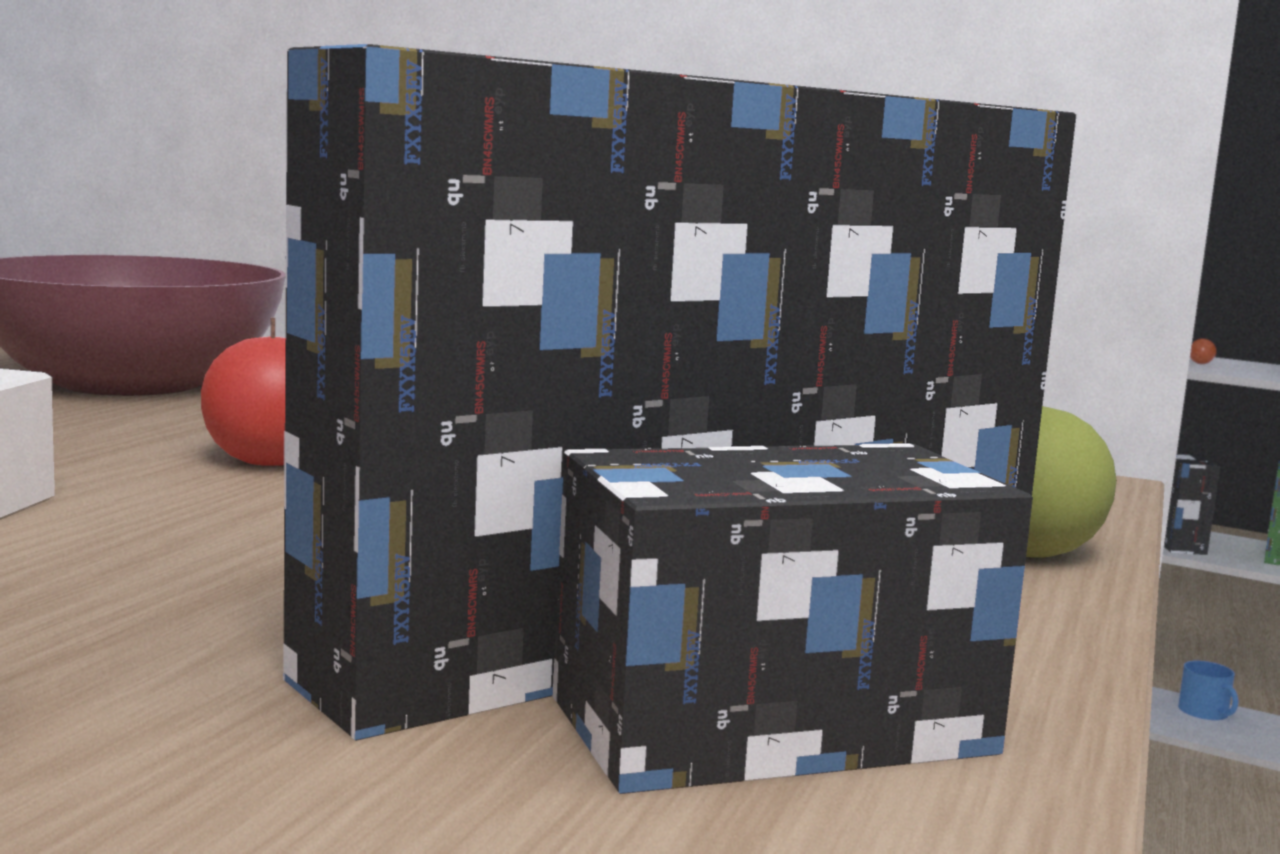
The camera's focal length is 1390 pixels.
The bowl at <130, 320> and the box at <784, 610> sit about 21.6 in from each other.
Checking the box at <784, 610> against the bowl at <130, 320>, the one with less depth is the box.
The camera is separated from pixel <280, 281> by 34.5 in.
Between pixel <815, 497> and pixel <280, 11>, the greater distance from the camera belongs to pixel <280, 11>.
